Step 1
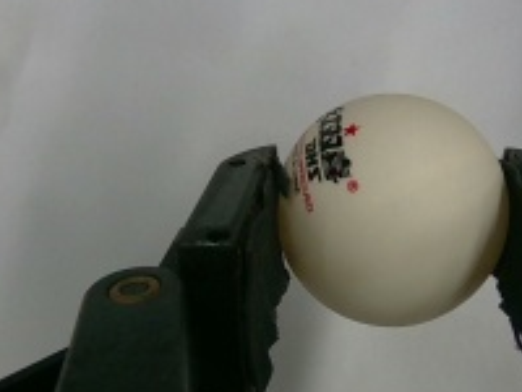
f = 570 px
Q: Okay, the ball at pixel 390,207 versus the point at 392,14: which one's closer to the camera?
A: ball at pixel 390,207
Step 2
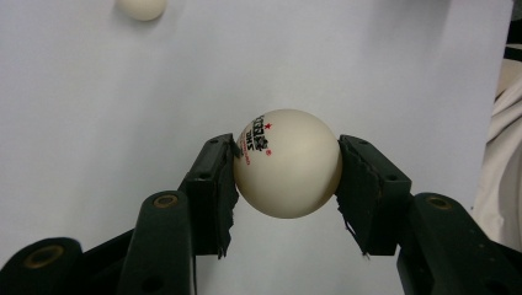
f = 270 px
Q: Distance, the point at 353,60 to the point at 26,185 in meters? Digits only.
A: 0.290
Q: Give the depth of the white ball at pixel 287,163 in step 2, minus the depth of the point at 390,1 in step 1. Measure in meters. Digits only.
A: -0.105
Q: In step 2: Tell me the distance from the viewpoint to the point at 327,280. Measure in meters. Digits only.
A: 0.217
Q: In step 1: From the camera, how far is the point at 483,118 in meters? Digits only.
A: 0.179
